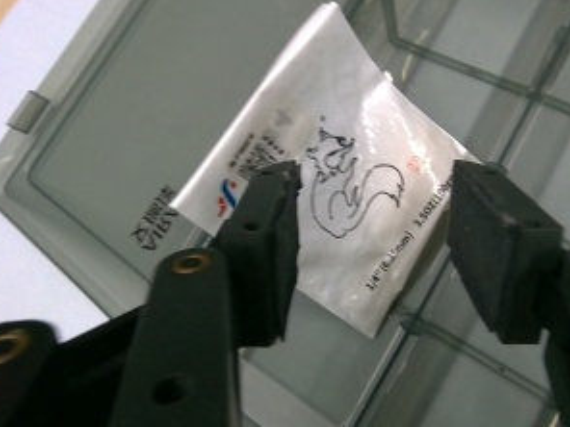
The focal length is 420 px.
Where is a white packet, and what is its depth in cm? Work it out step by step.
Location: (326, 116)
Endpoints: (248, 101), (429, 233)
Apparent size = sqrt((429 - 248)**2 + (233 - 101)**2) = 224 px
Real size ~ 7.5 cm
Depth = focal length * real size / apparent size = 420 * 7.5 / 224 = 14.1 cm
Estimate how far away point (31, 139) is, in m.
0.20
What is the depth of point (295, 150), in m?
0.13
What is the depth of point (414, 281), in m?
0.15
